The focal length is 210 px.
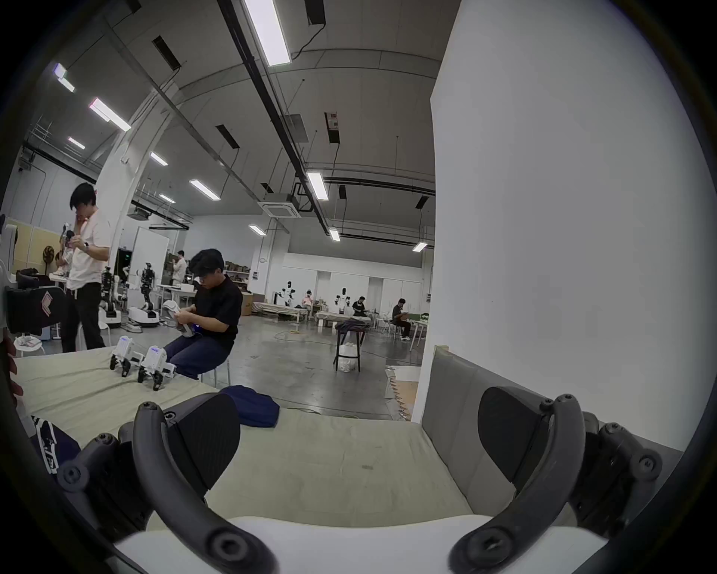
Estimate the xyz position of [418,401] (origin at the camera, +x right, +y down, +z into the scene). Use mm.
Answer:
(400, 758, 1260)

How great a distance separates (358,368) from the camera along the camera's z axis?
3030mm

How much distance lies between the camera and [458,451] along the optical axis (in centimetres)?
48.4

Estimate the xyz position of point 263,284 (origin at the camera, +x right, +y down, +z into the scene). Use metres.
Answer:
(-4.284, -0.158, 8.974)

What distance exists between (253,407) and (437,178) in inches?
71.32

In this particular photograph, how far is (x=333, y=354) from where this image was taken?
388.7 cm

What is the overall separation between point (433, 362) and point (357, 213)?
9440mm

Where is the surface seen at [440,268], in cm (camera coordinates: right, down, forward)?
(50.3, -11.6, 124.3)

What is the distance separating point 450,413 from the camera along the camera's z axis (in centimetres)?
60.8

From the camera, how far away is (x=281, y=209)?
5.527m

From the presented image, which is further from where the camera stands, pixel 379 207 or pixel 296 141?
pixel 379 207

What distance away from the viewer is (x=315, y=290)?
887.0 centimetres

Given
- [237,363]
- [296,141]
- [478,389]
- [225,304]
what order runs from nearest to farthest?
[478,389] < [225,304] < [237,363] < [296,141]

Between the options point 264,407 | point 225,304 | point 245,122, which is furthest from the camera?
point 245,122

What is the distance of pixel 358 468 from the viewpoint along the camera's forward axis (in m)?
0.524

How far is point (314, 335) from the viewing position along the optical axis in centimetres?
564.0

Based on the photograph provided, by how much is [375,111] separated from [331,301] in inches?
276.60

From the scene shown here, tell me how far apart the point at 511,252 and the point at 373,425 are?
2.876 ft

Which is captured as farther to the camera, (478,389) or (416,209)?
(416,209)

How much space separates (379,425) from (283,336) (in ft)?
14.474

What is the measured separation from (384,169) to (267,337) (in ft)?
19.388

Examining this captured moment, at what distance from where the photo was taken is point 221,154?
534.3 centimetres

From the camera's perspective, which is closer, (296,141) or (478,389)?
(478,389)
